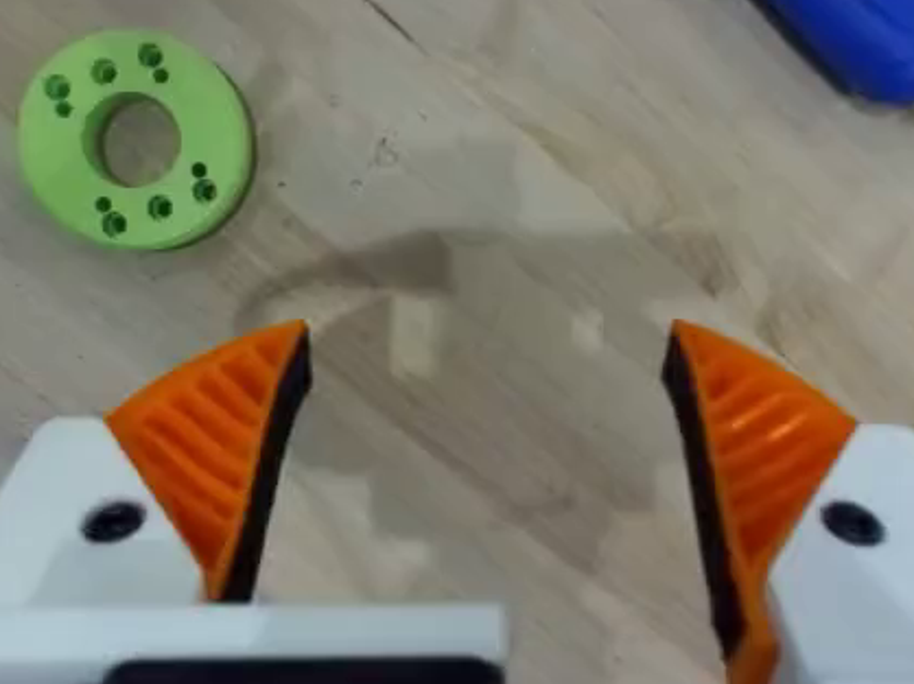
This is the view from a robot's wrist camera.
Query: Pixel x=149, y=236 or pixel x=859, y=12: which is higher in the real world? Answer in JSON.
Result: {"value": "pixel x=859, y=12"}
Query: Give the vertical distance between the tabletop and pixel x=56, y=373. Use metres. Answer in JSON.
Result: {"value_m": 0.000}
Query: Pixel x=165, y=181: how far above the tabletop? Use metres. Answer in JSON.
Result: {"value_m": 0.017}
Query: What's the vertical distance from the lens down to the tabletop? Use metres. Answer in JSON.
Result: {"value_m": 0.360}
